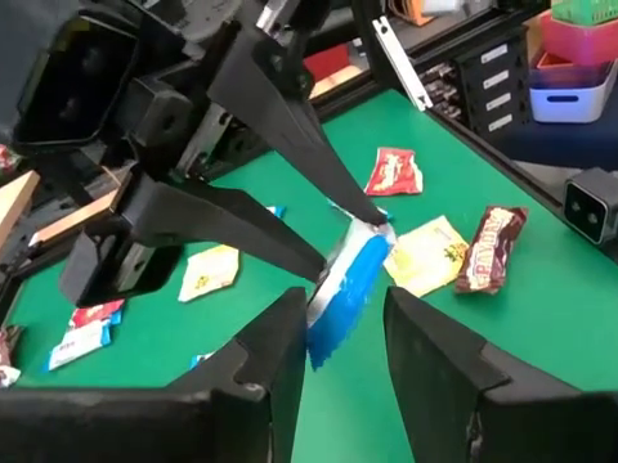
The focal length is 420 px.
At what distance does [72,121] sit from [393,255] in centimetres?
32.1

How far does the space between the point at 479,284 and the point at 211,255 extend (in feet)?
1.093

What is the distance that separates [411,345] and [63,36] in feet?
0.410

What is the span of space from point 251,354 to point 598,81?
3.181ft

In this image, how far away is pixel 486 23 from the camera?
0.673m

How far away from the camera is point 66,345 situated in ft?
1.713

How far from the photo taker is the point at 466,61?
2.187 ft

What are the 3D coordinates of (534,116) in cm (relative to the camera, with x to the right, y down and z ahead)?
(48.3, -24.6, 88.8)

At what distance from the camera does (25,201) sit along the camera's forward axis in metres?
1.054

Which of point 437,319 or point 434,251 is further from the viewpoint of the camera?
point 434,251

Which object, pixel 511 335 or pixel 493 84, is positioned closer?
pixel 511 335

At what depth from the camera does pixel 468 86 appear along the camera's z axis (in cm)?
69.0

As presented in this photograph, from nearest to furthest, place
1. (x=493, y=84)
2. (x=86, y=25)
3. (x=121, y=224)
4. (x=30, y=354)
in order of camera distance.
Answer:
(x=86, y=25) < (x=121, y=224) < (x=30, y=354) < (x=493, y=84)

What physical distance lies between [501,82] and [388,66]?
209mm

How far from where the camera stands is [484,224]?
36.3 cm

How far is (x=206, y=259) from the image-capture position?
0.539 meters

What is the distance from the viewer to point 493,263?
0.337 m

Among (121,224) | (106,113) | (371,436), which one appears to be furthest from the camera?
(371,436)

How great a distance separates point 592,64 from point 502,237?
0.644 metres

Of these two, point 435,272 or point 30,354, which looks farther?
point 30,354

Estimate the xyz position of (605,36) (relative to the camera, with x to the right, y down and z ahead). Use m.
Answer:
(0.530, -0.348, 0.741)

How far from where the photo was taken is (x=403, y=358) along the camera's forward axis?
0.094 metres

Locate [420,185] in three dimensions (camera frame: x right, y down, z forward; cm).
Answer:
(12.6, -5.2, 47.4)
